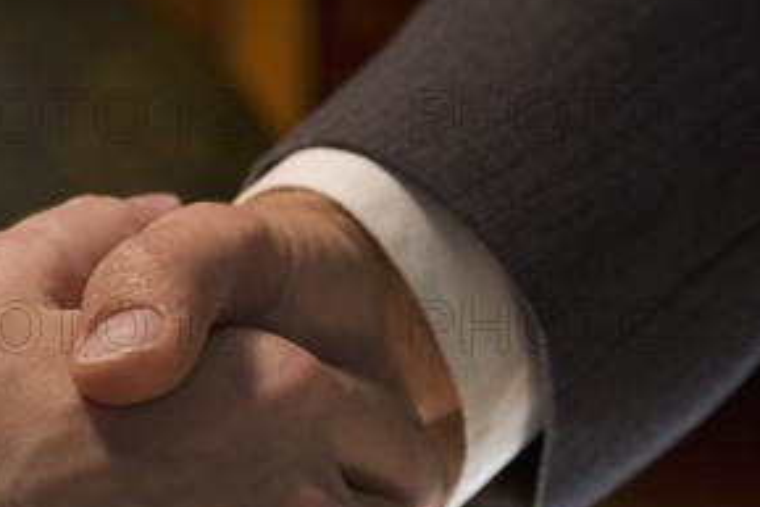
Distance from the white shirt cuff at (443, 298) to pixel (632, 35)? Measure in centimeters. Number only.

6.5

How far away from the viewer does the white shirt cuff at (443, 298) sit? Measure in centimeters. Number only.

71.8

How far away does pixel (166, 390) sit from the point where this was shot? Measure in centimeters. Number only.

67.4

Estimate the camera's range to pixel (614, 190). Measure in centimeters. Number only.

72.1

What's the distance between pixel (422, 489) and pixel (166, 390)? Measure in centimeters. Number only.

7.2

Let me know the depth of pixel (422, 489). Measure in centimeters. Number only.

72.2

